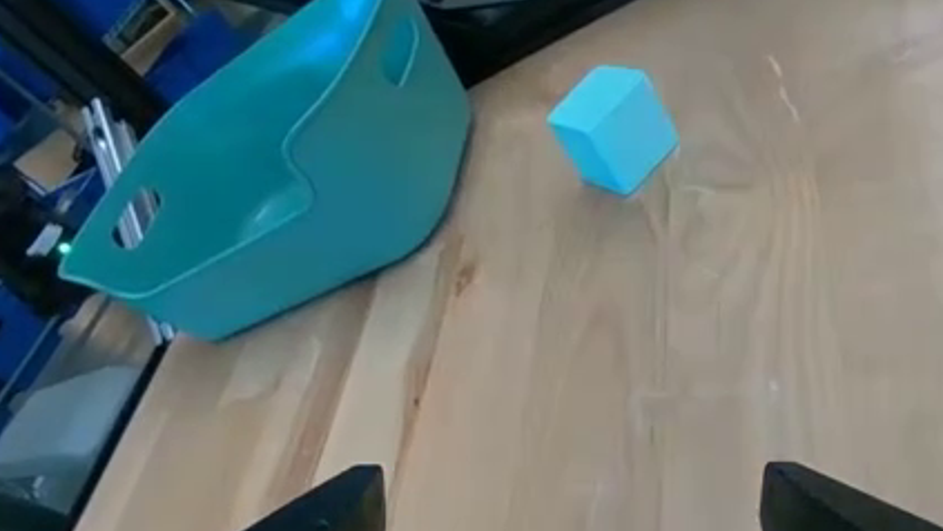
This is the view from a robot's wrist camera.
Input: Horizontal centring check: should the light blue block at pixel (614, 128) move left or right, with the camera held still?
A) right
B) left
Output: B
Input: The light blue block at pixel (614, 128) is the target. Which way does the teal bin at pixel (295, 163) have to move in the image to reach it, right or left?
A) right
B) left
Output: A
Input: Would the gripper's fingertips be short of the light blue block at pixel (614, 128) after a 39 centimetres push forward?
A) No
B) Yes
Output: A
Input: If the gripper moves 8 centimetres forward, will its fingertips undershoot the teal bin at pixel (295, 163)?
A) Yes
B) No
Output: A
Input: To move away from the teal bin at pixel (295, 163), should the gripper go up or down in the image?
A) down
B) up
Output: A
